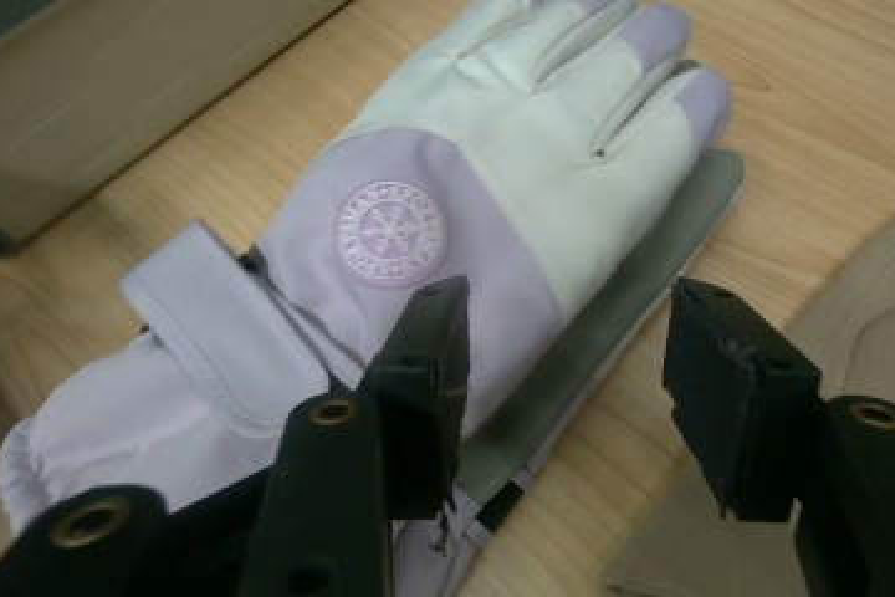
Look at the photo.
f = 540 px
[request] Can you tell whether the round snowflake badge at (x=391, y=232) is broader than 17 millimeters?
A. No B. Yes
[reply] B
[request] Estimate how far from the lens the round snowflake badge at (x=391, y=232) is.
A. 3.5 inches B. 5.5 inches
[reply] B
